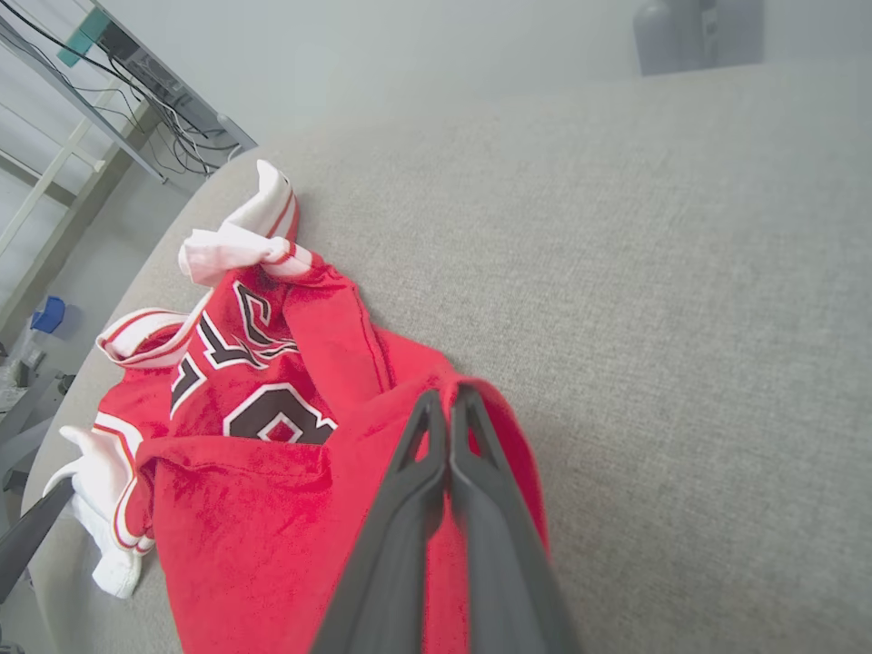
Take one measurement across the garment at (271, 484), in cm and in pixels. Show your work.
Actual span ≈ 14.7 cm
Opposite edges: (168, 588), (414, 343)
Span in pixels = sqrt((414 - 168)^2 + (588 - 343)^2) = 347 px
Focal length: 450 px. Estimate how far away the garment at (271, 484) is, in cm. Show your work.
Distance = focal length * actual span / span in pixels = 450 * 14.7 / 347 = 19.1 cm
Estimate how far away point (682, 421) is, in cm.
14.3
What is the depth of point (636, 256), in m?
0.18
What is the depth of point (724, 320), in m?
0.15
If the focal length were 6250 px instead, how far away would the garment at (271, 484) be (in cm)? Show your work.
Distance = focal length * actual span / span in pixels = 6250 * 14.7 / 347 = 264.8 cm
